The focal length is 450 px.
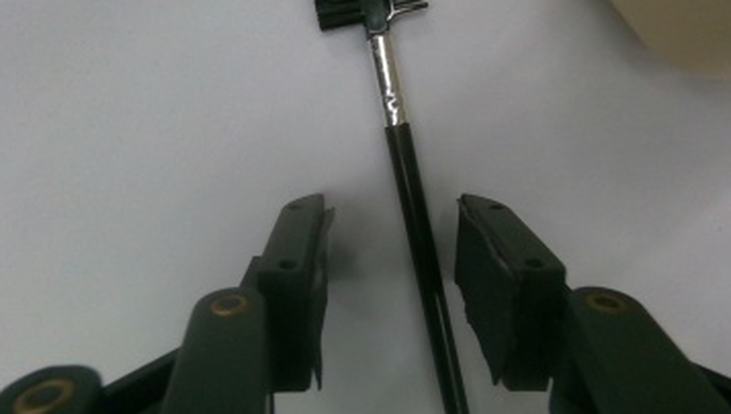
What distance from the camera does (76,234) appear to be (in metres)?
0.102

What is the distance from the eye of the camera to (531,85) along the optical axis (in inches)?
4.05

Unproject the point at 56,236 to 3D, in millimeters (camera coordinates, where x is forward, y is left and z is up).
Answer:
(102, 73, -7)

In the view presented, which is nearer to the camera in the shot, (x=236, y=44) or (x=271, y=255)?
(x=271, y=255)

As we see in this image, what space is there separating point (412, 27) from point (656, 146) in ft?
0.209

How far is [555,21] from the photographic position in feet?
0.333

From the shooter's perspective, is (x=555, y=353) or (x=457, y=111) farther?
(x=457, y=111)

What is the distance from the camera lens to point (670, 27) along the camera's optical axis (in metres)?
0.090

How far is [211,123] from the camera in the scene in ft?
0.331

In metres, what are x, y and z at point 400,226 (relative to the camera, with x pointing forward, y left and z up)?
(0.105, -0.008, -0.005)

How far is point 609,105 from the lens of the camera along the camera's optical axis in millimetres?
104

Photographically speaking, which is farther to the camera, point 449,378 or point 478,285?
point 449,378

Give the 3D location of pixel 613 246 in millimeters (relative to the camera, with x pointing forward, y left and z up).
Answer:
(108, -59, -10)

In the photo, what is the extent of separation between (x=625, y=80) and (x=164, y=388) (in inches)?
4.42

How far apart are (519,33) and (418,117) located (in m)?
0.029

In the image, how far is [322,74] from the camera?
0.330 feet

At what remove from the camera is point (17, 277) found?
0.103 metres

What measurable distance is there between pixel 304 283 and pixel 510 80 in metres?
0.069

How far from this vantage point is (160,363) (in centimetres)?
6.3

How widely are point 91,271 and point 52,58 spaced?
0.050 meters

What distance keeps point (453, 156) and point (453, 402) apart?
6.0 centimetres
